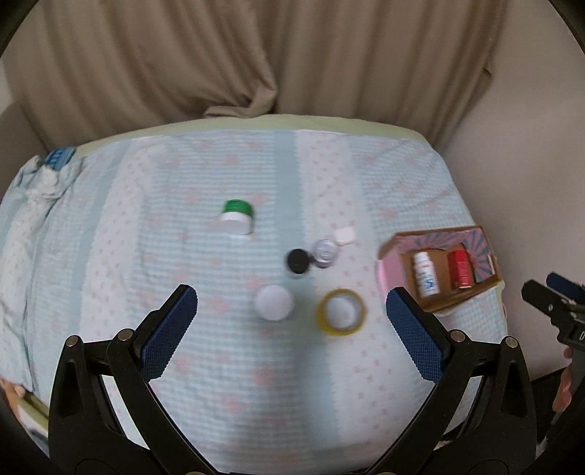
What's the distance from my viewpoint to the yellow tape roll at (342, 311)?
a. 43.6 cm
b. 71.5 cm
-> a
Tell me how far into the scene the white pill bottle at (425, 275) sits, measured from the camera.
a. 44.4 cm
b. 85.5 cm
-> a
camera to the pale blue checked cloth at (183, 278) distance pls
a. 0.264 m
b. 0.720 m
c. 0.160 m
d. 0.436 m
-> d
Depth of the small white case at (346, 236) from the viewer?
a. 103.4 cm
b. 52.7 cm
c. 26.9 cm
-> b
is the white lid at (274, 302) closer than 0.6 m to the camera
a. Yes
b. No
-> a
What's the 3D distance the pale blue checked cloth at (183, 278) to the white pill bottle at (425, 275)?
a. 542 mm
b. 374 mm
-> a
